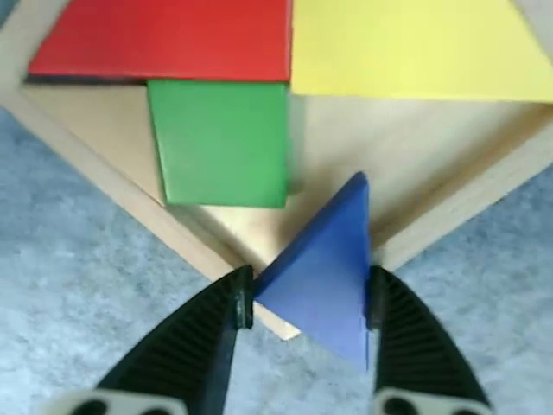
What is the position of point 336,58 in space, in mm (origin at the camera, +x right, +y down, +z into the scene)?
(12, -35, 91)

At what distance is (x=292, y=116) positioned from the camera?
10.5cm

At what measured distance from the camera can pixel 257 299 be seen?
4.55 inches

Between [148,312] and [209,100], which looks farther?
[148,312]

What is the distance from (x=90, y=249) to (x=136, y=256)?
0.02m

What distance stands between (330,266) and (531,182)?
6.0cm

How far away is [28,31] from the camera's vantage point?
0.10m

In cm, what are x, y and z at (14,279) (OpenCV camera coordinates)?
(-9.9, 2.6, 14.2)

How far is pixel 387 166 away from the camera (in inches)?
4.24

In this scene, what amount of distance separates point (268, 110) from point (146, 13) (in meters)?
0.04

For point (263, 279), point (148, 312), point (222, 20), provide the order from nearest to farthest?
point (222, 20)
point (263, 279)
point (148, 312)

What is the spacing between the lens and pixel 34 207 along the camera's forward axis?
0.13 metres

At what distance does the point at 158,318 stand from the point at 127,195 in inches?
2.04

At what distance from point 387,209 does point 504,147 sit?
0.111 feet

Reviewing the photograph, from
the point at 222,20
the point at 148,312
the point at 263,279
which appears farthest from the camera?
the point at 148,312

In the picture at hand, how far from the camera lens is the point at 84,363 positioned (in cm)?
15.8

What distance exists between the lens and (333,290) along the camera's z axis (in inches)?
4.35

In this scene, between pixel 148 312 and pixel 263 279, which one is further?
pixel 148 312

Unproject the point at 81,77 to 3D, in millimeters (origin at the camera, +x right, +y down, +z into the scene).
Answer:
(-55, -35, 104)

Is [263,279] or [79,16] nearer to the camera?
[79,16]

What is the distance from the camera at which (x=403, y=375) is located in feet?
0.27

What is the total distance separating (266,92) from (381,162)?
37mm

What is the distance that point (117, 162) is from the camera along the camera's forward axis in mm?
111
